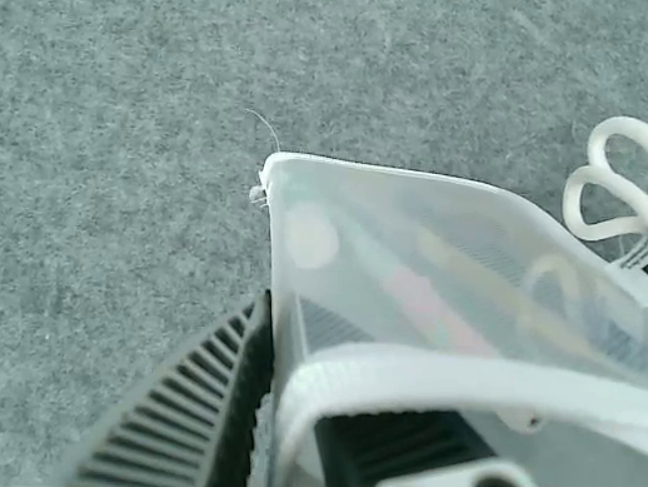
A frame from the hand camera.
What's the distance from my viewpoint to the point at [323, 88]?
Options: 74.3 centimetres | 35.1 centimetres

35.1 centimetres

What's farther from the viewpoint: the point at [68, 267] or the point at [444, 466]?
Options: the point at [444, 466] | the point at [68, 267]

the point at [68, 267]

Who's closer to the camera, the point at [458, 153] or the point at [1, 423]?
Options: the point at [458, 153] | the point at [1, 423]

the point at [1, 423]

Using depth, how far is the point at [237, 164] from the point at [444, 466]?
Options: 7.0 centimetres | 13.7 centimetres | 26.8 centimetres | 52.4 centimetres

26.8 centimetres

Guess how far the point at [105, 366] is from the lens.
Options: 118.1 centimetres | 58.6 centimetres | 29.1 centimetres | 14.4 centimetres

29.1 centimetres

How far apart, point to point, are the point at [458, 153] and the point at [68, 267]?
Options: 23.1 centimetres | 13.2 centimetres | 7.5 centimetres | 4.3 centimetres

23.1 centimetres

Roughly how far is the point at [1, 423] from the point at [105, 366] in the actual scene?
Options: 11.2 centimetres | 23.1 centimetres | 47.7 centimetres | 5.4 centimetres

5.4 centimetres

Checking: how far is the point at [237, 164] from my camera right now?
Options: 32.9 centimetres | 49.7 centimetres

32.9 centimetres

